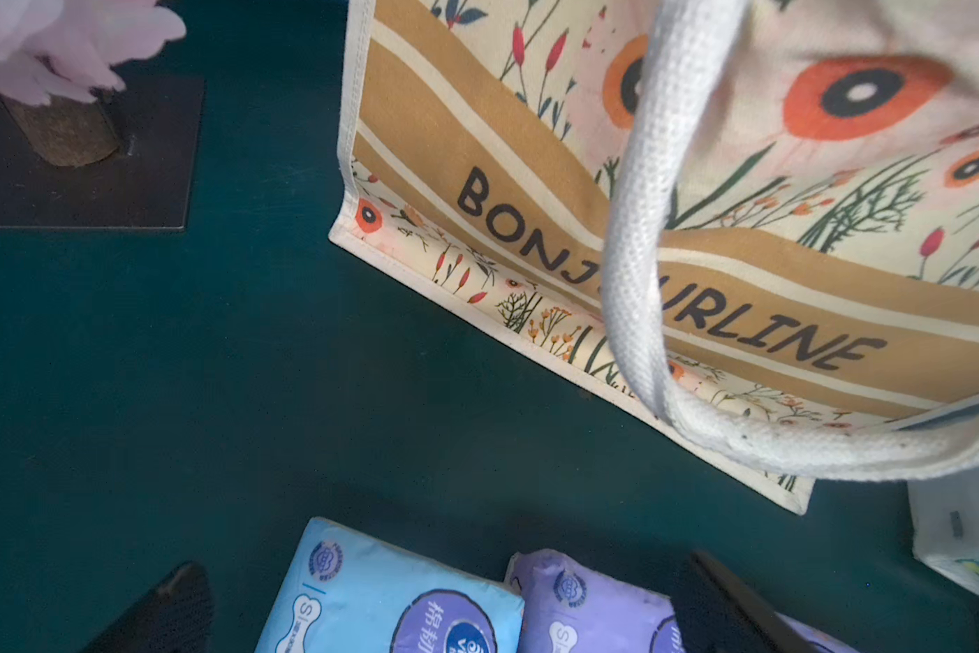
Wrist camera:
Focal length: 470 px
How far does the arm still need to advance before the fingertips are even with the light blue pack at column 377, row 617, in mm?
It's 47 mm.
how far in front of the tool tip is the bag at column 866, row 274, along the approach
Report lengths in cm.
That'd be 9.0 cm.
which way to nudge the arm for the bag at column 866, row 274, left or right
Right.
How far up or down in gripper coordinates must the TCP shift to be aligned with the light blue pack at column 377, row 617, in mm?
Move the gripper 107 mm down.
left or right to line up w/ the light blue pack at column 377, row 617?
Should be left.
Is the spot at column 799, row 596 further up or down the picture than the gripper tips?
The spot at column 799, row 596 is further down in the picture.
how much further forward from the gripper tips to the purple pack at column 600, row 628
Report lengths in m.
Around 0.052 m to go.
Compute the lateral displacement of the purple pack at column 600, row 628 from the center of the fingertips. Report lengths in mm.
66 mm to the right, approximately.
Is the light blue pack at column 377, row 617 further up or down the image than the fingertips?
The light blue pack at column 377, row 617 is further down in the image.
